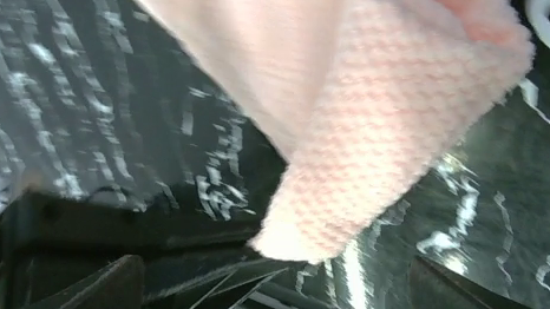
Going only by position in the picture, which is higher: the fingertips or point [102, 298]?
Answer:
The fingertips.
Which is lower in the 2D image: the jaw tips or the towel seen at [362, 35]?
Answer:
The jaw tips.
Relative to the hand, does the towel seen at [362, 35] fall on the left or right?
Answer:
Right.
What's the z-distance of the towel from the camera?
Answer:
142 millimeters.
